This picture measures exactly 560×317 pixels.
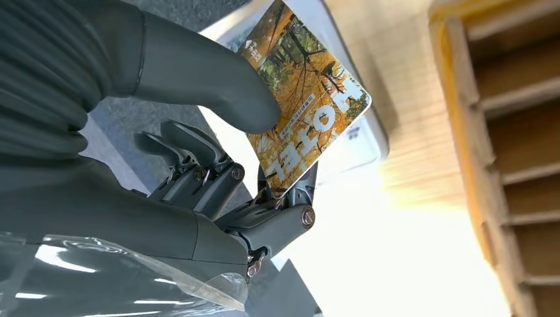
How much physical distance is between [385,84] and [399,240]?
5.75 inches

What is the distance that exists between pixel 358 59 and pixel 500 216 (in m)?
0.125

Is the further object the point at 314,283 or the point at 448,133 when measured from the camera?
the point at 314,283

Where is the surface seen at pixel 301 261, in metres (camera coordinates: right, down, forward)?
(0.025, 0.110, 0.314)

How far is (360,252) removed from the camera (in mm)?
282

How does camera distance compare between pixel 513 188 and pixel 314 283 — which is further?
pixel 314 283

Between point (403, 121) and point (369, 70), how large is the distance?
0.045 m

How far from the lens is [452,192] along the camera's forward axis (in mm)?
219

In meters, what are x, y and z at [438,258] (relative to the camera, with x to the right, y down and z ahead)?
(0.145, 0.088, 0.257)

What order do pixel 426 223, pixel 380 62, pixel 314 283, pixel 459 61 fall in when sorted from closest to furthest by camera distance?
pixel 459 61 → pixel 380 62 → pixel 426 223 → pixel 314 283

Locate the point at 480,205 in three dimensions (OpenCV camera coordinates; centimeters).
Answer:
(9.5, 2.0, 13.3)

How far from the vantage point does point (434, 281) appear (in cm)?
27.3

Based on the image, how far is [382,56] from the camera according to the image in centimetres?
18.7

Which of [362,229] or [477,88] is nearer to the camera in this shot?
[477,88]

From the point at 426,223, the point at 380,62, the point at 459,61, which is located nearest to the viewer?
the point at 459,61

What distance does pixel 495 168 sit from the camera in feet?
0.389

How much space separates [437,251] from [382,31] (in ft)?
0.640

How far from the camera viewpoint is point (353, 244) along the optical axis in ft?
0.914

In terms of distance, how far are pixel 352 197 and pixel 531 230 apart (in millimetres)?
131

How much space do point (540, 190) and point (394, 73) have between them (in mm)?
107

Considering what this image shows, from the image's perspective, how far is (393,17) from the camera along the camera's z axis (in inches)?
6.89

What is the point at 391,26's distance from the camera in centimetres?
17.8

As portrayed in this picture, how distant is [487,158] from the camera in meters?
0.117
